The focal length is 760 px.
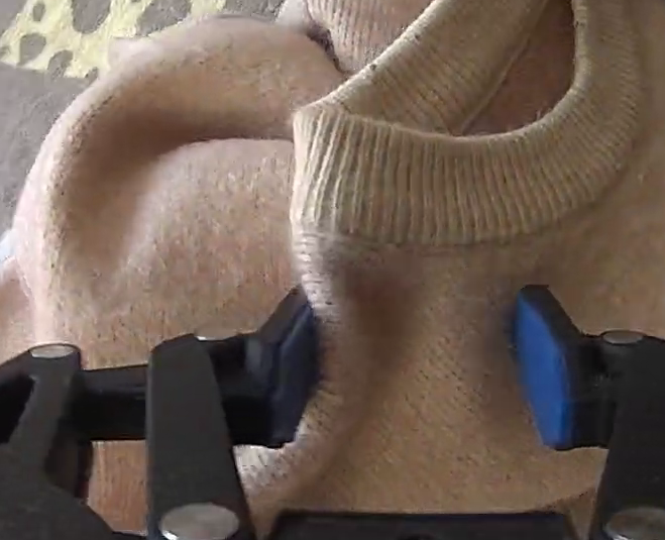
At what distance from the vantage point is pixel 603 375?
0.10 metres

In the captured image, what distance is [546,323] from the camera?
0.12m

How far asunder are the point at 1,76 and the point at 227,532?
1.163 feet

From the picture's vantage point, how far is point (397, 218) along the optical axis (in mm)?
143

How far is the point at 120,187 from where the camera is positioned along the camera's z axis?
0.17m

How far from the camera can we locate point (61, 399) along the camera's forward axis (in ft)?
0.28

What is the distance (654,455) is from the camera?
0.07 metres

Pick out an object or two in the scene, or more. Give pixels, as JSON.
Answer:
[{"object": "beige knit sweater", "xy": [521, 126]}]

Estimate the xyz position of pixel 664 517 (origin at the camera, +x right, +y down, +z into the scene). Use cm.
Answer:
(2.9, 2.4, 6.1)

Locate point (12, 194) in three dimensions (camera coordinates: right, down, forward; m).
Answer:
(-0.146, -0.029, 0.320)

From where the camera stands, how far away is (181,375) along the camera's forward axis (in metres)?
0.09

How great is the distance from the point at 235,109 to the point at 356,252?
0.194 feet

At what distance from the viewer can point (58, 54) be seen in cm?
35.0
